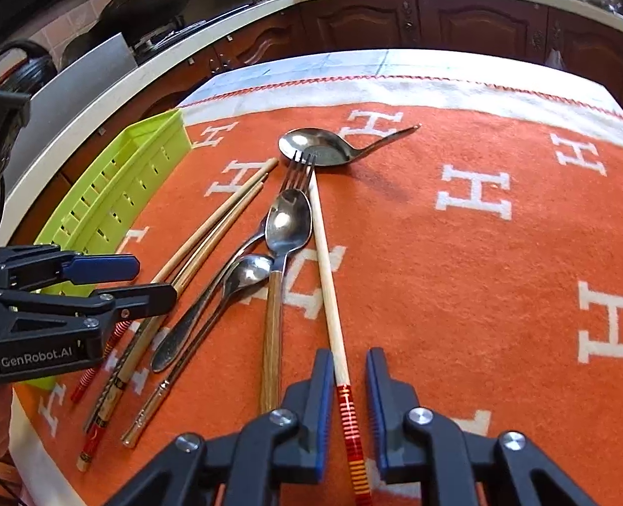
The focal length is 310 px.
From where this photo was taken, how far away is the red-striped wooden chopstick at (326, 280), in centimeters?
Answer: 15.1 cm.
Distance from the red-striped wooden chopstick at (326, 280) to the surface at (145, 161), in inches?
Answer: 8.6 in.
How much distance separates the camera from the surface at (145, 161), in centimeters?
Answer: 25.1 cm.
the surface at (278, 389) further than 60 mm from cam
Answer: Yes.
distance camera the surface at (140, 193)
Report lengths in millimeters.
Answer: 255 mm.
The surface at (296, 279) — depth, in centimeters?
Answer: 16.2 cm.
